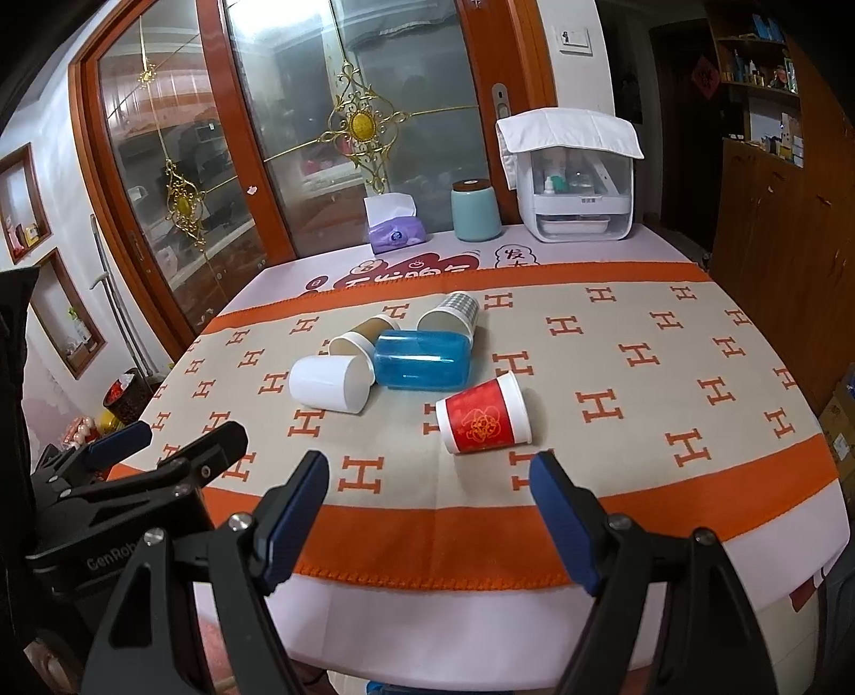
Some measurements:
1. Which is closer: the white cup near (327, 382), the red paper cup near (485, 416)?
red paper cup
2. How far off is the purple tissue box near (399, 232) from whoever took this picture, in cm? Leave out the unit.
72.9
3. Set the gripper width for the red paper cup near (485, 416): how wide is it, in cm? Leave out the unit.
7.7
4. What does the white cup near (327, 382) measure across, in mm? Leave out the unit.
64
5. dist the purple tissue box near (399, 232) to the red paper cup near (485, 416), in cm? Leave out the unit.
59.2
